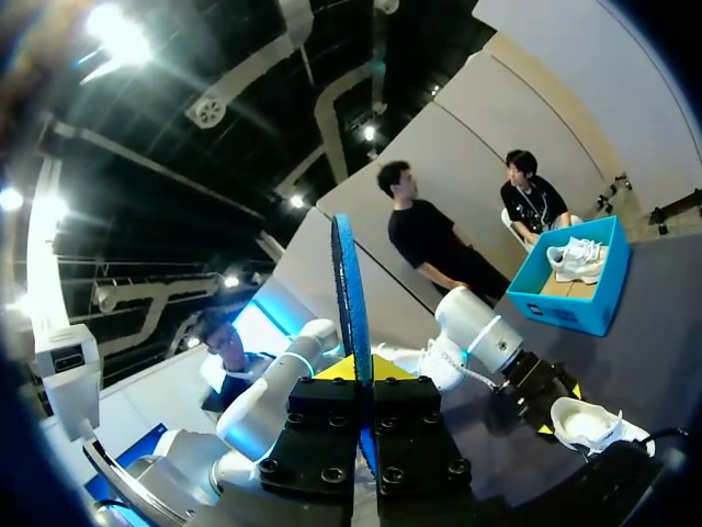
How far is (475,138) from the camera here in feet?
5.351

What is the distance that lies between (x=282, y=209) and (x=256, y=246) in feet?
4.202

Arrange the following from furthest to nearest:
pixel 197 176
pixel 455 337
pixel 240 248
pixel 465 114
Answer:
pixel 240 248 → pixel 197 176 → pixel 465 114 → pixel 455 337

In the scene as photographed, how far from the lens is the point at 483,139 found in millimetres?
1615

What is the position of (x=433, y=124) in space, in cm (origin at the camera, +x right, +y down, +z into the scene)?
(59.7, -128.3, 168.7)

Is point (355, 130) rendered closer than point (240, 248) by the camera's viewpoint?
Yes

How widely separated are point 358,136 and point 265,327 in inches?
187.62

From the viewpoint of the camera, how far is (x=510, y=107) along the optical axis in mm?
1364

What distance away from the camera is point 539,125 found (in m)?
1.325

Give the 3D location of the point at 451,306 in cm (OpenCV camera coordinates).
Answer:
(17.2, 7.4, 44.1)

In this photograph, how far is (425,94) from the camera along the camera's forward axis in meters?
3.841

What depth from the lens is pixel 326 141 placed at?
179.60 inches

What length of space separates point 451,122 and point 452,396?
2.047 metres

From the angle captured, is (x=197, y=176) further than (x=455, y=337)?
Yes

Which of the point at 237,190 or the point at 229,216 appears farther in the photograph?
the point at 229,216

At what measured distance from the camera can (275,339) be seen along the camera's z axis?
5.917 feet

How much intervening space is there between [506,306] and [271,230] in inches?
227.61

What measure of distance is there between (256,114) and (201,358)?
3987 mm

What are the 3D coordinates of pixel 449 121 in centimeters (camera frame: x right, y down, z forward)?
(73.5, -131.6, 164.3)

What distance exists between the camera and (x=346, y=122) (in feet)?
14.336

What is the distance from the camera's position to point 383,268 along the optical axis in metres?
1.652

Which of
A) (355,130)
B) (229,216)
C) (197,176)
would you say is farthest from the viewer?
(355,130)

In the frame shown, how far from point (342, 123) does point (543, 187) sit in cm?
448.6
